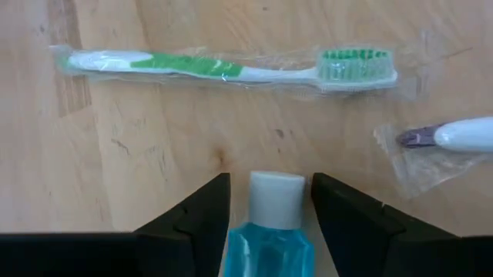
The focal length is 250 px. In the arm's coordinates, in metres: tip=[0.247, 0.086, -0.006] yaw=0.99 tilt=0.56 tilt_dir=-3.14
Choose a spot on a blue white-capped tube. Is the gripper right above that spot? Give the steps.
Blue white-capped tube: pixel (271, 223)
Where the gripper would land: (271, 182)
Gap right in the picture ≈ 0.003 m
Gap up in the picture ≈ -0.014 m
Picture right, in the arm's axes = (cos(yaw), sin(yaw)) = (cos(0.99), sin(0.99)) = (0.549, 0.836)
Picture up, in the arm's axes = (-sin(yaw), cos(yaw)) = (-0.836, 0.549)
Move = gap right × picture right + gap up × picture up = 0.003 × (0.549, 0.836) + (-0.014) × (-0.836, 0.549) = (0.013, -0.005) m
Target = tip + move = (0.247, 0.086) + (0.013, -0.005) = (0.260, 0.081) m
Distance to move = √(0.013² + (-0.005)²) = 0.014 m
Lined up (within 0.02 m)? 0.014 < 0.02, so yes
